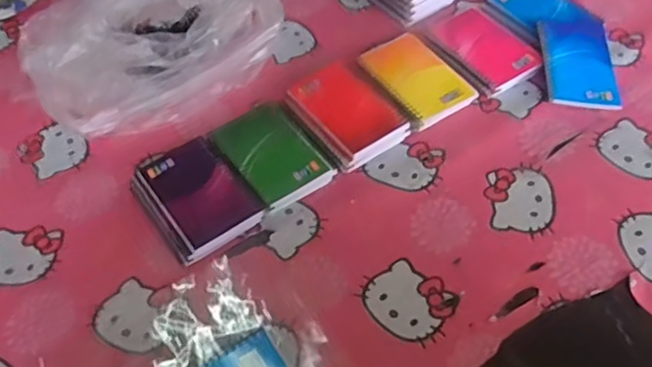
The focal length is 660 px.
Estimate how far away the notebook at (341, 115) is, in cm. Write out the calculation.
Opposite edges: (314, 73), (382, 153)
Physical size ≈ 12.0 cm
Apparent size = sqrt((382 - 314)^2 + (153 - 73)^2) = 105 px
Distance = focal length * physical size / apparent size = 660 * 12.0 / 105 = 75.4 cm
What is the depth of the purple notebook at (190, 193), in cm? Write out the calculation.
Opposite edges: (158, 153), (222, 246)
Physical size ≈ 11.8 cm
Apparent size = sqrt((222 - 158)^2 + (246 - 153)^2) = 113 px
Distance = focal length * physical size / apparent size = 660 * 11.8 / 113 = 68.9 cm
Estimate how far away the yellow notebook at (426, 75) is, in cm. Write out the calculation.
Opposite edges: (388, 41), (450, 115)
Physical size ≈ 11.3 cm
Apparent size = sqrt((450 - 388)^2 + (115 - 41)^2) = 97 px
Distance = focal length * physical size / apparent size = 660 * 11.3 / 97 = 76.9 cm
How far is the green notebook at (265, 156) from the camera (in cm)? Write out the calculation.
Opposite edges: (239, 116), (306, 195)
Physical size ≈ 11.4 cm
Apparent size = sqrt((306 - 239)^2 + (195 - 116)^2) = 104 px
Distance = focal length * physical size / apparent size = 660 * 11.4 / 104 = 72.3 cm
